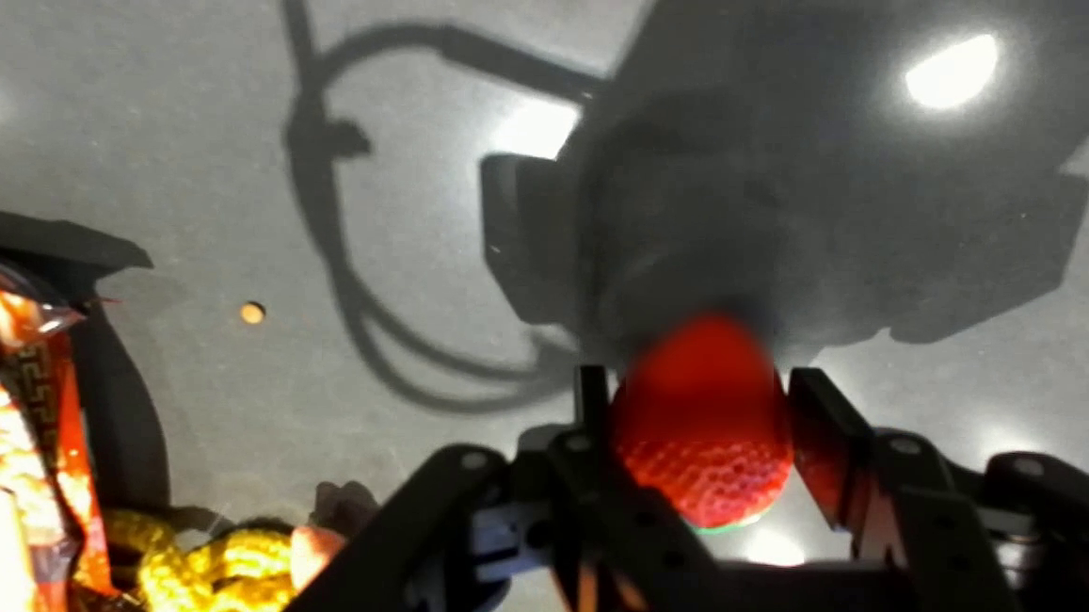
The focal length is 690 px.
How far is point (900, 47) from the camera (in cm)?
15.7
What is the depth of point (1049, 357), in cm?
19.0
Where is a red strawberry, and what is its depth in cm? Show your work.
Pixel: (701, 436)
Edge pixels: (647, 354), (773, 501)
Size in pixels = √((773 - 647)² + (501 - 354)²) = 194 px
True size ≈ 4.3 cm
Distance from the camera = focal length × true size / size in pixels = 690 × 4.3 / 194 = 15.3 cm
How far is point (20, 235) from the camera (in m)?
0.190
